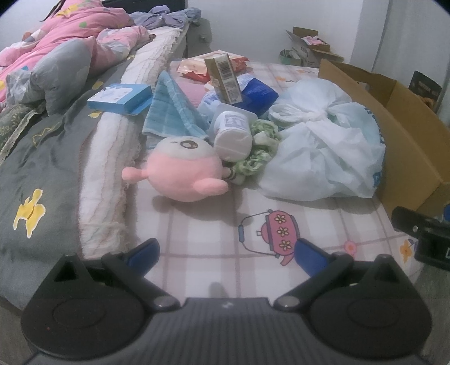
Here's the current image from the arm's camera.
Shifting the dark blue pack which way, left or right in the camera view, would widen the horizontal gap between it and the pink plush toy?
Right.

A gripper starting at the camera moves straight at a fixed speed. Which of the red-and-white packet at (194, 66) or the dark blue pack takes less time to reach?
The dark blue pack.

Where should a robot be, left or right of the light blue box at (121, 98), to pull it away from the side edge of the picture it's nearest?
Right.

If the photo were rotated 180 degrees, would the dark blue pack be to the left or right of the pink plush toy?
Left.

Is the light blue box at (121, 98) less or more of a hazard to an arm working on the right side of the view than to one on the left?
Less.

